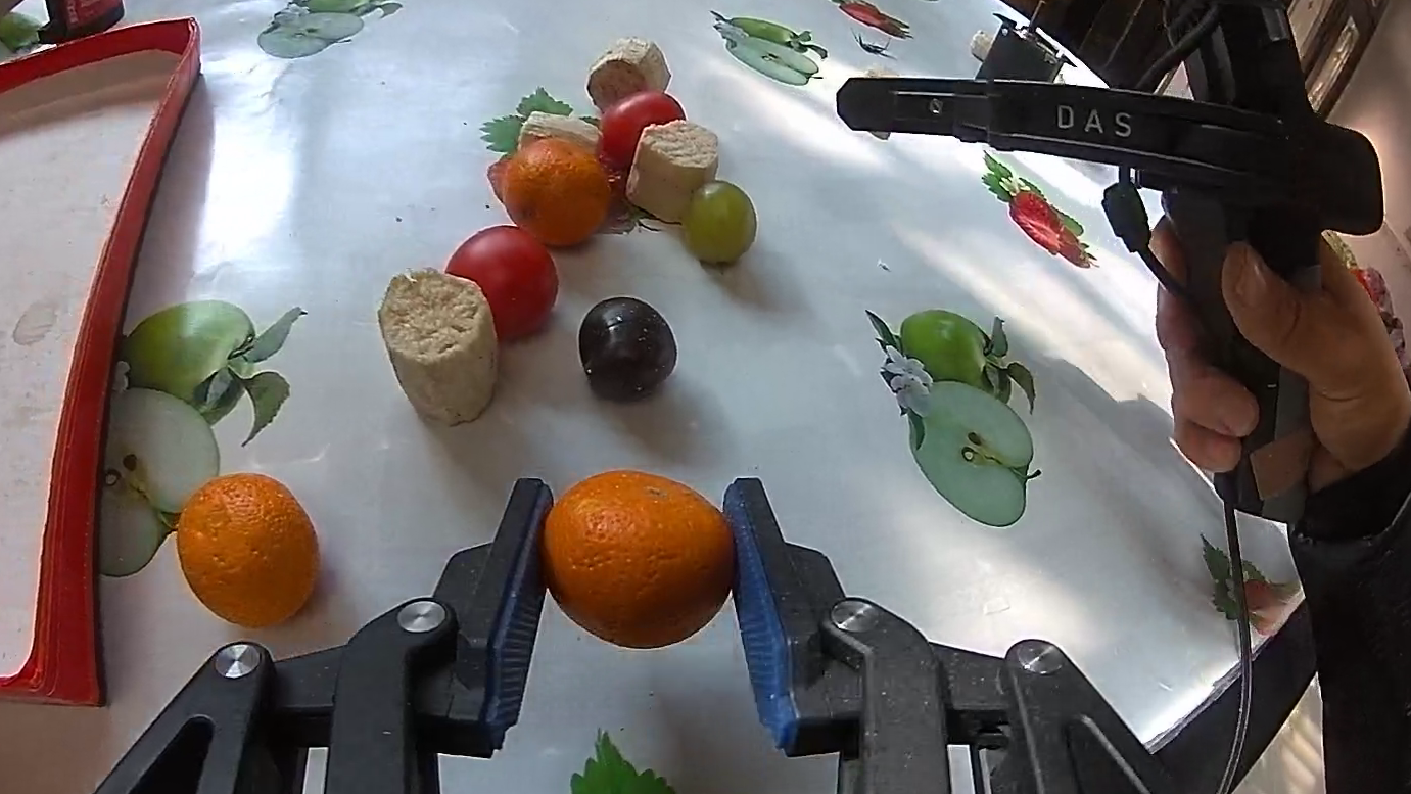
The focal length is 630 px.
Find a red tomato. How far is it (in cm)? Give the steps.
Location: (505, 261)
Edge pixels: (475, 234), (545, 322)
Size in the image = sqrt((545 - 475)^2 + (322 - 234)^2) = 112 px
Physical size: about 3.2 cm
Distance from the camera = focal length * physical size / size in the image = 630 * 3.2 / 112 = 18.0 cm
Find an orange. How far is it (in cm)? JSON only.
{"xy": [636, 551], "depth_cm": 10.0}
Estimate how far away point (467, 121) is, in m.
0.250
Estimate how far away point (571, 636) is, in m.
0.136
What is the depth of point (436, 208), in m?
0.215
